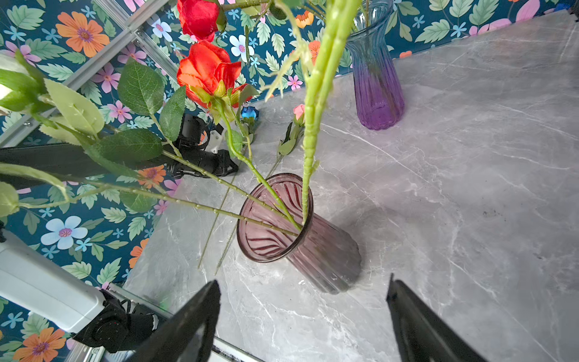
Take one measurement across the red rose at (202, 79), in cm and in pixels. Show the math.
Physical size ≈ 6.2 cm
Endpoints: (190, 98), (224, 49)
Size in pixels = √((224 − 190)² + (98 − 49)²) = 60 px
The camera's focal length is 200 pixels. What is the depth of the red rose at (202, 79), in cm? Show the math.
Distance = focal length × physical size ÷ size in pixels = 200 × 6.2 ÷ 60 = 20.7 cm
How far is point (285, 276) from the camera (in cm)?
40.6
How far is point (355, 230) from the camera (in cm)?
38.8
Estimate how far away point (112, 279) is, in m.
0.675
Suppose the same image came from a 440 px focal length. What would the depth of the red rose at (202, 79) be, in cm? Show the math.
Distance = focal length × physical size ÷ size in pixels = 440 × 6.2 ÷ 60 = 45.5 cm
